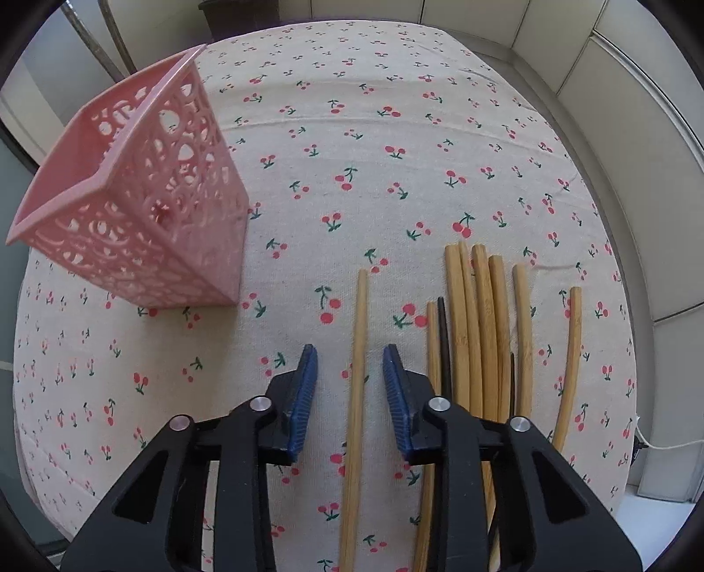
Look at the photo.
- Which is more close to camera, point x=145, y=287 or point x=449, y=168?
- Point x=145, y=287.
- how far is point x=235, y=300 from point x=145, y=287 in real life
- 4.7 cm.
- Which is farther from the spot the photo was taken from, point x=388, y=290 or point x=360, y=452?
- Point x=388, y=290.
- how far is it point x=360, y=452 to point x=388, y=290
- 8.2 cm.
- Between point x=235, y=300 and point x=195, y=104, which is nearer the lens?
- Point x=195, y=104.
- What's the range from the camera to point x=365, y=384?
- 12.1 cm.
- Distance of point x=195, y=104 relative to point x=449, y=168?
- 15.3 cm.
